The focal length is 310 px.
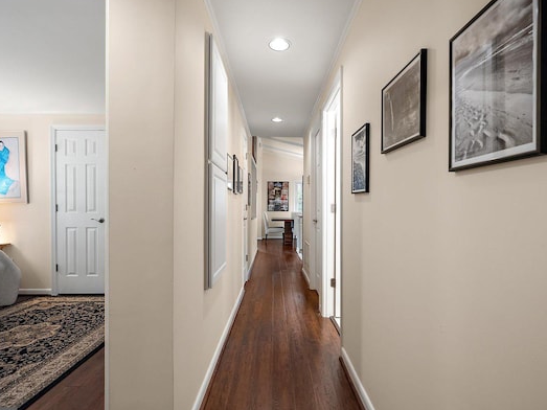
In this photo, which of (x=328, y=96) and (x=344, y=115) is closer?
(x=344, y=115)

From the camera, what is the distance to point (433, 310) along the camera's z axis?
1.05m

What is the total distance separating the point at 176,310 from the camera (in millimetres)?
1360

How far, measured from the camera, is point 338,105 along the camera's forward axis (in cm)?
312

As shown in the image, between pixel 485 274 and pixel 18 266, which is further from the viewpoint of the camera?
pixel 18 266

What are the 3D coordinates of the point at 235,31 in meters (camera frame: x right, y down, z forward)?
(-0.27, -1.25, 2.28)

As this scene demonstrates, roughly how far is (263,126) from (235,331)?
10.2ft

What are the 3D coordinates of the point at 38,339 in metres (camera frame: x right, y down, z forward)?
(-2.01, 1.15, 2.70)

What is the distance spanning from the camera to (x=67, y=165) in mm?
4163

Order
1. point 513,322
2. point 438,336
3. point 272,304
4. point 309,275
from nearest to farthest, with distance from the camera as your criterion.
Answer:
point 513,322
point 438,336
point 272,304
point 309,275

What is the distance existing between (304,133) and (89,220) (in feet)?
11.3

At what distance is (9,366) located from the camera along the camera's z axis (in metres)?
2.22

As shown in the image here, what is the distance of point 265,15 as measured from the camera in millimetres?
2061

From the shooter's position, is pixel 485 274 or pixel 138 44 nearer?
pixel 485 274

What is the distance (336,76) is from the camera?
2.60 metres

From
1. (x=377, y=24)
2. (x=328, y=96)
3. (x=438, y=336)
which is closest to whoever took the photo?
(x=438, y=336)

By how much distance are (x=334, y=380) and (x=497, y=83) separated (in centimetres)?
198

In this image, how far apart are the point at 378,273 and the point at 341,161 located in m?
1.17

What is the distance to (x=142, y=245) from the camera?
132 centimetres

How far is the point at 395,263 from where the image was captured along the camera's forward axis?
1372 mm

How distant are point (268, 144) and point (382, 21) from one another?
351 inches

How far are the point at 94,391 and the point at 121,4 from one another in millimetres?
2147

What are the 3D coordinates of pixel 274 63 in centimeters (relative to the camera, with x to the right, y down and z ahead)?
(1, -124, 276)
